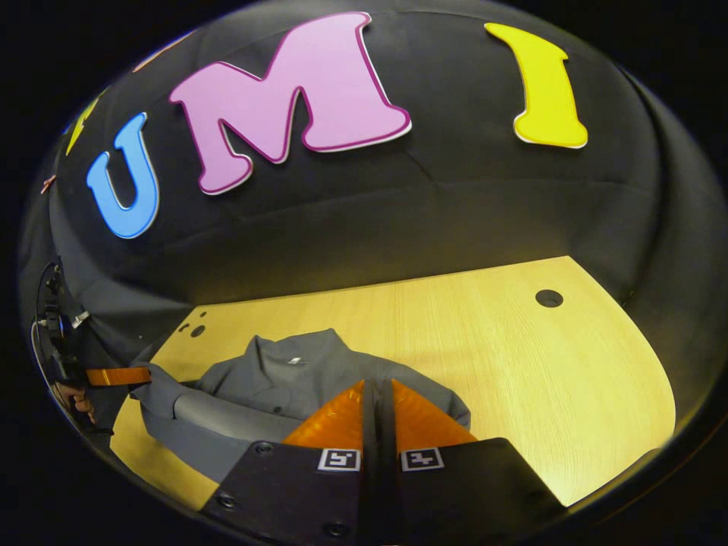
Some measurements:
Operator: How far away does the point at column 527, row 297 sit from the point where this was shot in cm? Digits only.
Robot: 38
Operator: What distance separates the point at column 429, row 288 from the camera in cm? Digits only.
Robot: 49
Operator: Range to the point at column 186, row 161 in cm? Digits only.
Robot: 29
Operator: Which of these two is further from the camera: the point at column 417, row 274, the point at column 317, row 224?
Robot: point at column 417, row 274
